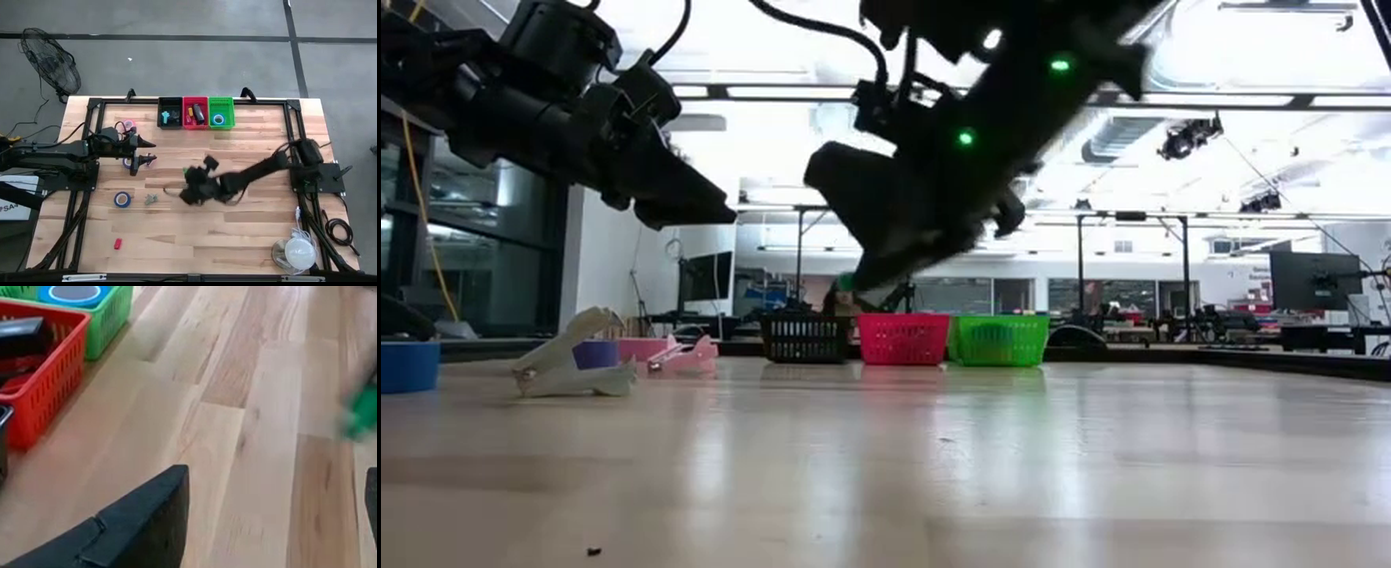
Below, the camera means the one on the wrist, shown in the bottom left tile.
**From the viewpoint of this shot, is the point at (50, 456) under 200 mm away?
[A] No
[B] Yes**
A

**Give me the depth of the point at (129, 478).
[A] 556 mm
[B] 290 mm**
B

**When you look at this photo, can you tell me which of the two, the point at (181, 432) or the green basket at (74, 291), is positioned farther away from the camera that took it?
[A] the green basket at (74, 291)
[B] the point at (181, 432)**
A

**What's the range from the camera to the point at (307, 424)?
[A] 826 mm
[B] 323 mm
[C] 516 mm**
B

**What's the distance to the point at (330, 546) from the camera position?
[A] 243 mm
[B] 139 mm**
A

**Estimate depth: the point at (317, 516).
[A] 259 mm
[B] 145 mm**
A

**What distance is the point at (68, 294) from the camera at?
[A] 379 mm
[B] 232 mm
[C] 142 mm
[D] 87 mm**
A

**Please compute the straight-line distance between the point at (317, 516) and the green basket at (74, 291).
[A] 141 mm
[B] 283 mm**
B

